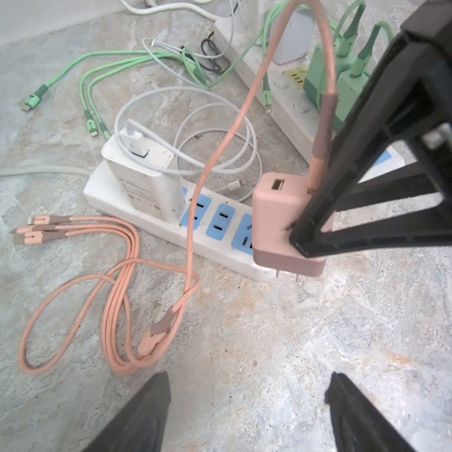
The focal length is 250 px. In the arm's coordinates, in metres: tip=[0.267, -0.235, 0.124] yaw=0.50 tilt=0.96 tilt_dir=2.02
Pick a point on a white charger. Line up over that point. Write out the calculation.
White charger: at (146, 176)
Spot straight below the gripper: (235, 386)
Error right in the picture: about -0.065 m
Error up in the picture: about 0.115 m
Picture right, in the arm's axes = (cos(yaw), sin(yaw)) = (cos(0.50), sin(0.50)) = (0.878, 0.479)
Picture up, in the arm's axes = (-sin(yaw), cos(yaw)) = (-0.479, 0.878)
Move = error right * picture right + error up * picture up = -0.065 * (0.878, 0.479) + 0.115 * (-0.479, 0.878) = (-0.112, 0.070) m
Target = tip + move = (0.267, -0.235) + (-0.112, 0.070) = (0.155, -0.165) m
Distance to move = sqrt((-0.112)^2 + 0.070^2) = 0.132 m
Lined up before moving (within 0.02 m)? 0.132 >= 0.02, so no
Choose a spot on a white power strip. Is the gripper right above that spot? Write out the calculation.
White power strip: at (150, 219)
Spot straight below the gripper: (235, 386)
Error right in the picture: about -0.077 m
Error up in the picture: about 0.120 m
Picture right, in the arm's axes = (cos(yaw), sin(yaw)) = (cos(0.50), sin(0.50)) = (0.878, 0.479)
Picture up, in the arm's axes = (-sin(yaw), cos(yaw)) = (-0.479, 0.878)
Move = error right * picture right + error up * picture up = -0.077 * (0.878, 0.479) + 0.120 * (-0.479, 0.878) = (-0.125, 0.068) m
Target = tip + move = (0.267, -0.235) + (-0.125, 0.068) = (0.142, -0.167) m
Distance to move = sqrt((-0.125)^2 + 0.068^2) = 0.142 m
Lined up (within 0.02 m)? 0.142 >= 0.02, so no
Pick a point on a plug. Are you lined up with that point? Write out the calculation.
Plug: at (281, 223)
Spot straight below the gripper: (235, 386)
Error right in the picture: about 0.017 m
Error up in the picture: about 0.067 m
Picture right, in the arm's axes = (cos(yaw), sin(yaw)) = (cos(0.50), sin(0.50)) = (0.878, 0.479)
Picture up, in the arm's axes = (-sin(yaw), cos(yaw)) = (-0.479, 0.878)
Move = error right * picture right + error up * picture up = 0.017 * (0.878, 0.479) + 0.067 * (-0.479, 0.878) = (-0.017, 0.067) m
Target = tip + move = (0.267, -0.235) + (-0.017, 0.067) = (0.250, -0.168) m
Distance to move = sqrt((-0.017)^2 + 0.067^2) = 0.069 m
Lined up (within 0.02 m)? 0.069 >= 0.02, so no
